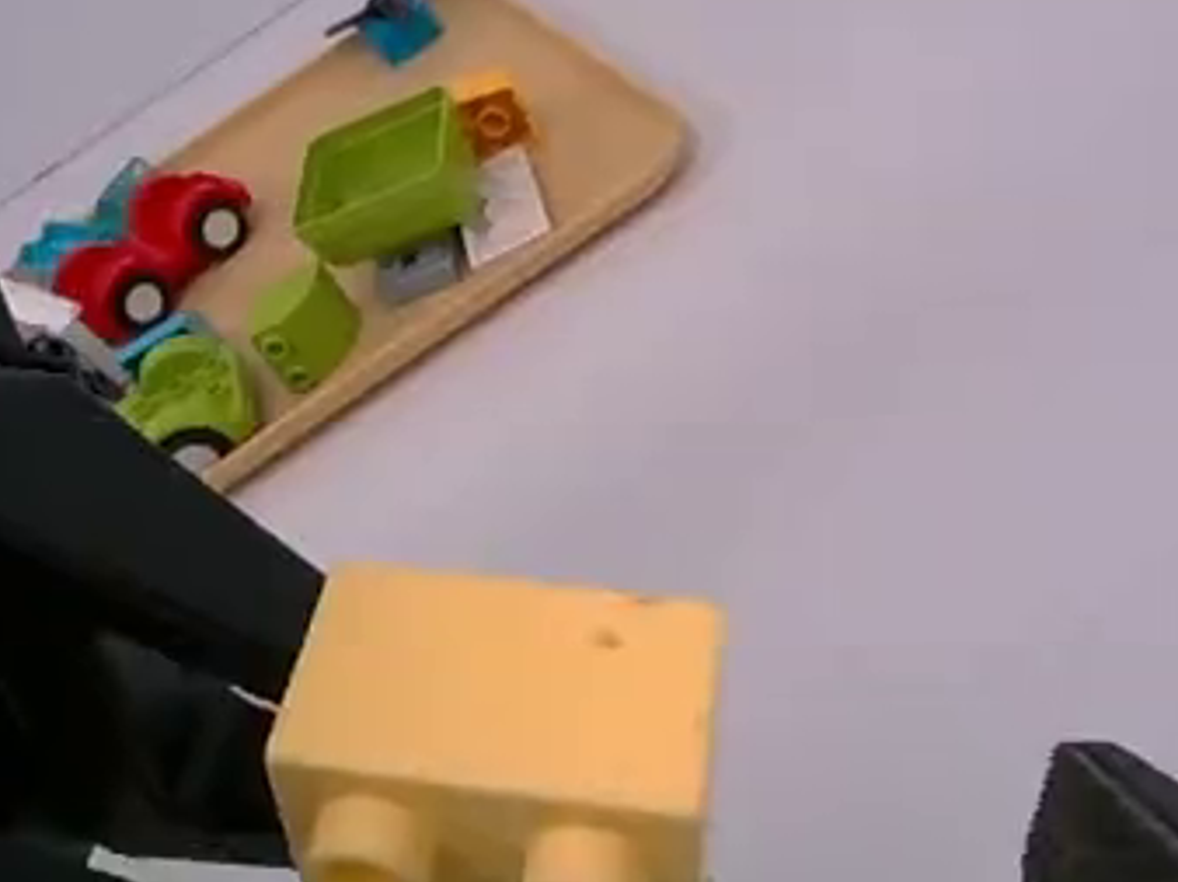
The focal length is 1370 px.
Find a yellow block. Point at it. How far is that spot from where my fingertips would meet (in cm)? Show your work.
Where the fingertips would meet: pixel (491, 828), depth: about 9.5 cm
Yellow block: pixel (496, 709), depth: about 10.3 cm
Forward = object depth - fingertip depth = 10.3 - 9.5 = 0.8 cm
Right of the fingertips: about 0.0 cm
Down from the fingertips: about -0.6 cm
Distance = sqrt(forward^2 + right^2 + down^2) = sqrt(0.8^2 + 0.0^2 + (-0.6)^2) = 1.0 cm
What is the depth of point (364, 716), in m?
0.10
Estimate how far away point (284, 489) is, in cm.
47.7
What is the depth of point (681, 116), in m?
0.51
